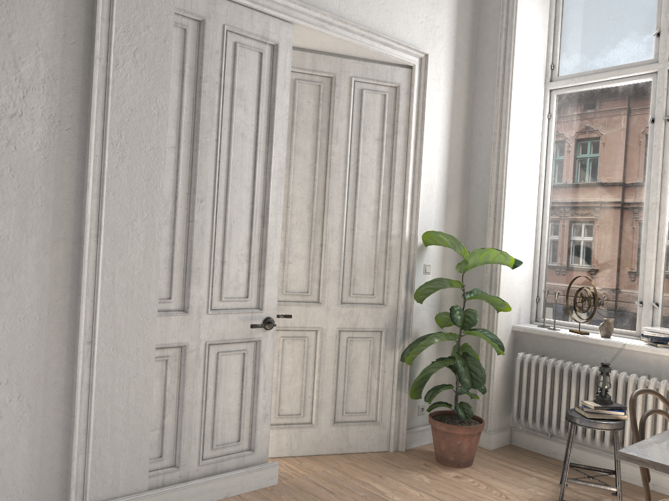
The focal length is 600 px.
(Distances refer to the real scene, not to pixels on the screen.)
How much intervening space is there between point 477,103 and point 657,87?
1.26m

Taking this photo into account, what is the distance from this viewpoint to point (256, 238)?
356 cm

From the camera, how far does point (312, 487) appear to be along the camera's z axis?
3643mm

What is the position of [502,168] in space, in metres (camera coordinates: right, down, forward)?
(1.28, -0.63, 4.58)

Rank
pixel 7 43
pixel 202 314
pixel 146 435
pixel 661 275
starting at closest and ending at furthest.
pixel 7 43
pixel 146 435
pixel 202 314
pixel 661 275

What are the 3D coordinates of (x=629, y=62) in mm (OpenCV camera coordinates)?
(2165, -1383, 4399)

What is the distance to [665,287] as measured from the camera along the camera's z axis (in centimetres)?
415

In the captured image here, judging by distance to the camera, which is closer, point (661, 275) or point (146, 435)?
point (146, 435)

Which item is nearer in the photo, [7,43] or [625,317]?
[7,43]

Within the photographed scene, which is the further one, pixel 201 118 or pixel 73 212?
pixel 201 118

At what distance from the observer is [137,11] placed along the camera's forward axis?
9.80 feet

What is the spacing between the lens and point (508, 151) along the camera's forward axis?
455 cm

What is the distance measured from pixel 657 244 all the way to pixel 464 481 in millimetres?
2114

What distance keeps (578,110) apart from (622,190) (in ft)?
2.44

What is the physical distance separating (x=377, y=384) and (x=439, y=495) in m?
0.95

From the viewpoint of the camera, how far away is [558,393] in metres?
4.28

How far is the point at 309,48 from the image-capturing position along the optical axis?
4.10m

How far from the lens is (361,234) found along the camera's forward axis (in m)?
4.28

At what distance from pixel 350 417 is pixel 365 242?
126 centimetres

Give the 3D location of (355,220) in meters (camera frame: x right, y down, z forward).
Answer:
(0.15, -0.21, 4.25)

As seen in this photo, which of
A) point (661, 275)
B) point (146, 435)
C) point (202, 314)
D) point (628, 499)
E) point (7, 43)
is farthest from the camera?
point (661, 275)

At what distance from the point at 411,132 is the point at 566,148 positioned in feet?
4.38

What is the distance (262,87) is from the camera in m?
3.53
